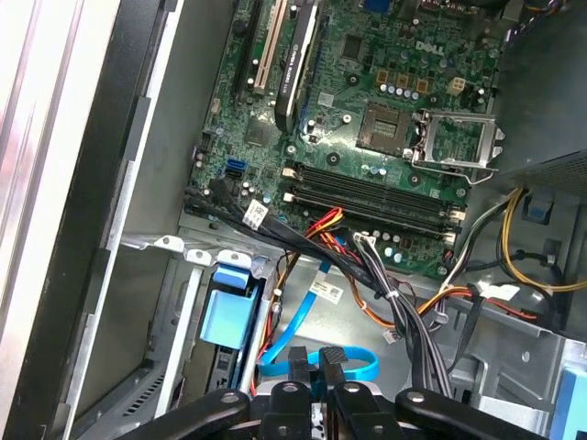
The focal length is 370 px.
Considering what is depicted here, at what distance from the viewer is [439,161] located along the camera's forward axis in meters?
0.313

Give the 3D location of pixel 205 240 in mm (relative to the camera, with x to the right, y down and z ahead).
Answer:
(-79, 15, 337)

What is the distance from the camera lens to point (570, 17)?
25.7 cm

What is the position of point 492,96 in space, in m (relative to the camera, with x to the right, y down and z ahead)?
(0.184, -0.117, 0.331)

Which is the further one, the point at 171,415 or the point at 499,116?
the point at 499,116

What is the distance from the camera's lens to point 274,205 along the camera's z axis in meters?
0.325

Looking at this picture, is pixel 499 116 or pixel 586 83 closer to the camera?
pixel 586 83

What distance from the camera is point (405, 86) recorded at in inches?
12.70

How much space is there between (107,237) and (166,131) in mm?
99

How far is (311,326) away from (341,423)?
9.55 inches

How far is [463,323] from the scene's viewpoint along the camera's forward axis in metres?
0.275

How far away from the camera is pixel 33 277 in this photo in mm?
345

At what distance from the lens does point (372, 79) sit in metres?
0.330

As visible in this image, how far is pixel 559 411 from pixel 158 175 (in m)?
0.265

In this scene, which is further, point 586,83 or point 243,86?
point 243,86

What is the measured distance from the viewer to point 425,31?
33.1cm

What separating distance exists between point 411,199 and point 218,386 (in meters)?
0.220

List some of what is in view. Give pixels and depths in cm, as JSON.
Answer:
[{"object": "motherboard", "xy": [367, 120], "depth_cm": 32.7}, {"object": "blue carrier", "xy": [226, 313], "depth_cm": 18.4}]
